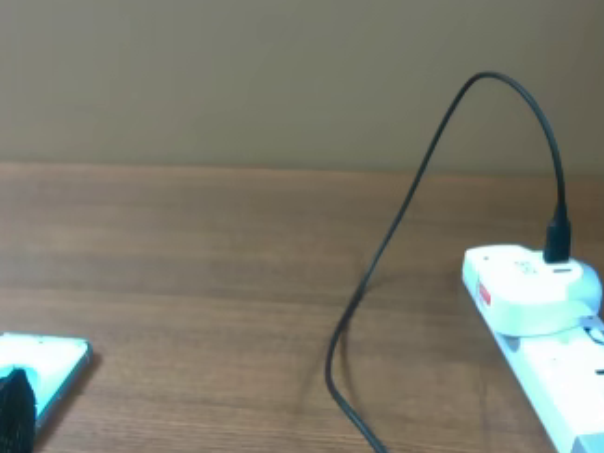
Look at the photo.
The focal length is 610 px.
How far must the arm move sideways so the gripper is aligned with the phone located at (52, 357) in centimeters? Reply in plain English.
Answer:
The sideways correction needed to align the end effector with the phone located at (52, 357) is 16.7 centimetres left.
if the hand moves 10 centimetres straight ahead, does it still fall short of the phone located at (52, 357)
Answer:
yes
